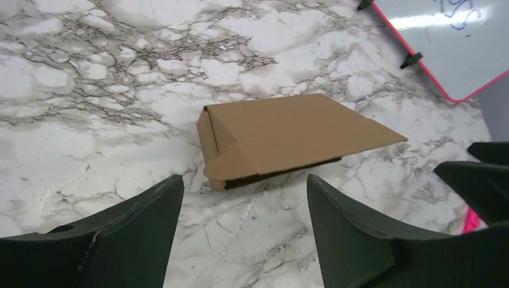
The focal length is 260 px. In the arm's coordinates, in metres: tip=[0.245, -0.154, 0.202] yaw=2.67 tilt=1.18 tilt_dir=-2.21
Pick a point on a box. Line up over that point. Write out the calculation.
Box: at (274, 136)
Spot straight below the gripper: (192, 202)
Offset right in the image ~ 0.055 m
Offset up in the image ~ 0.054 m
Image right, in the arm's axes = (cos(yaw), sin(yaw)) = (cos(2.67), sin(2.67)) = (-0.891, 0.454)
Image up, in the arm's axes = (-sin(yaw), cos(yaw)) = (-0.454, -0.891)
Move = offset right * image right + offset up * image up = 0.055 * (-0.891, 0.454) + 0.054 * (-0.454, -0.891) = (-0.074, -0.023) m
Goal = tip + move = (0.245, -0.154) + (-0.074, -0.023) = (0.171, -0.177) m
Distance to move = sqrt((-0.074)**2 + (-0.023)**2) = 0.077 m
Lined up before the move (within 0.02 m)? 0.077 >= 0.02, so no
